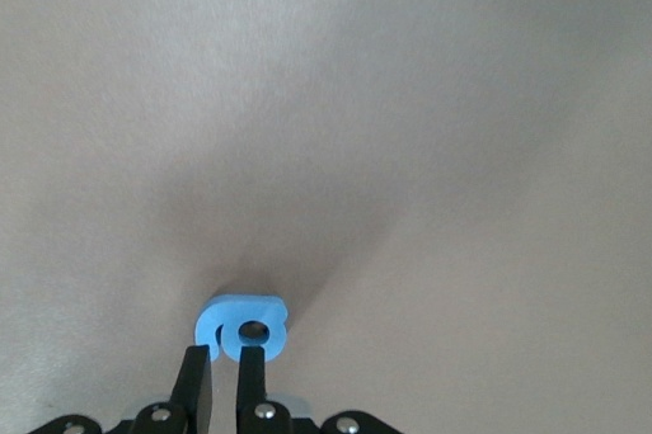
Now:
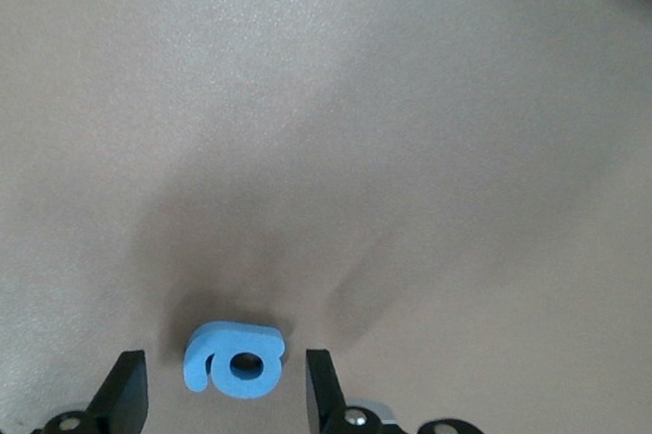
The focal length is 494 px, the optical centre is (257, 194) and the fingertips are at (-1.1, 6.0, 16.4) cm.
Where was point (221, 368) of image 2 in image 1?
[231, 337]
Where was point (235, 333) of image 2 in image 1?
[241, 303]
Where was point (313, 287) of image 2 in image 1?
[309, 255]
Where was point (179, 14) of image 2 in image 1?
[161, 12]
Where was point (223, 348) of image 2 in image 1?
[231, 318]
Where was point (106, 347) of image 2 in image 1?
[122, 328]
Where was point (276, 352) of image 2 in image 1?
[280, 318]
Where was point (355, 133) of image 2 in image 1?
[334, 108]
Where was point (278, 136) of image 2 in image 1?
[264, 117]
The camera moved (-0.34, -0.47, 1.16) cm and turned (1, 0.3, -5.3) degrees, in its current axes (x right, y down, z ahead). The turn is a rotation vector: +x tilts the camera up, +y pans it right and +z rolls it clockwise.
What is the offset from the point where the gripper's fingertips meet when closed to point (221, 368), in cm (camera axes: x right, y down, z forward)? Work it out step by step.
Same point in image 1: (231, 337)
Lens distortion: small
With the camera's turn undone = (231, 337) rotated by (-1, -0.3, 5.3) degrees = (215, 343)
Parallax in y = 343 - 368 = -25 px
Pixels from centre = 343 - 194 = 149 px
Depth = (focal length × move down - pixels from centre × move ahead) / parallax = (494 × (-0.47) - 149 × 1.16) / (-25) = (-232.18 - 172.84) / (-25) = -405.02 / (-25) = 16.2 cm
Right of the camera = (x - centre x) × depth / focal length = (221 - 257) × 16.2 / 494 = -1.2 cm
Down from the camera = (y - centre y) × depth / focal length = (368 - 194) × 16.2 / 494 = 5.7 cm
Offset = (right, down, depth) - fingertips = (-1.2, 5.7, 16.2) - (-1.1, 6.0, 16.4) = (-0.1, -0.3, -0.2) cm
Would the fingertips close on that exact spot? yes
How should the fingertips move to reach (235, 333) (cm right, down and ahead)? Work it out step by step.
Same point in image 1: (241, 303)
Lens distortion: small
With the camera's turn undone = (241, 303) rotated by (-1, -0.3, 5.3) degrees = (228, 310)
Parallax in y = 310 - 333 = -23 px
Pixels from centre = 310 - 194 = 116 px
Depth = (focal length × move down - pixels from centre × move ahead) / parallax = (494 × (-0.47) - 116 × 1.16) / (-23) = (-232.18 - 134.56) / (-23) = -366.74 / (-23) = 15.9 cm
Right of the camera = (x - centre x) × depth / focal length = (235 - 257) × 15.9 / 494 = -0.7 cm
Down from the camera = (y - centre y) × depth / focal length = (333 - 194) × 15.9 / 494 = 4.5 cm
Offset = (right, down, depth) - fingertips = (-0.7, 4.5, 15.9) - (-1.1, 6.0, 16.4) = (0.4, -1.5, -0.5) cm
Would the fingertips close on that exact spot? maybe
